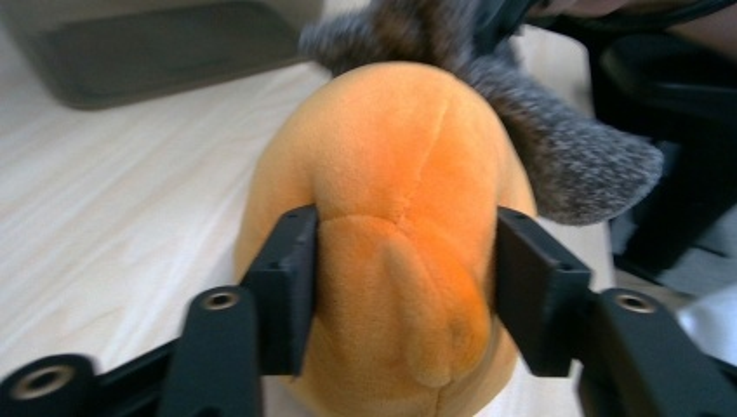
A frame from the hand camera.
[INFO] the orange plush toy at (x=409, y=235) distance to camera: 83 millimetres.
[INFO] measured distance the orange plush toy at (x=409, y=235) to the spot at (x=426, y=117): 31 millimetres.
[INFO] the spot at (x=47, y=315) distance to camera: 162 millimetres.
[INFO] additional distance the spot at (x=654, y=65) beyond the spot at (x=504, y=115): 153 millimetres.
[INFO] the spot at (x=628, y=158) observed depth: 139 millimetres.
[INFO] Euclidean distance the spot at (x=654, y=65) to the spot at (x=277, y=285): 351 millimetres.
[INFO] depth reading for the spot at (x=360, y=247): 86 millimetres.
[INFO] the spot at (x=426, y=117) observed depth: 93 millimetres.
